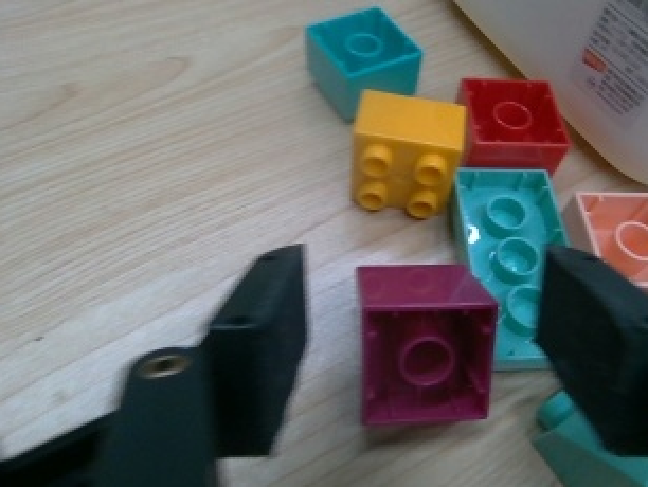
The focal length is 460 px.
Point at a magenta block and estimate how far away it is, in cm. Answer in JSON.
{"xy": [426, 303], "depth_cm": 10.2}
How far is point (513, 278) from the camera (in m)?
0.12
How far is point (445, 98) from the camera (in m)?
0.18
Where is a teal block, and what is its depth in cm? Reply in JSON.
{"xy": [505, 217], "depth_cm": 14.5}
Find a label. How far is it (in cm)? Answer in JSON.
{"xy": [642, 30], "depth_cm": 12.9}
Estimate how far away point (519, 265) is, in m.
0.14
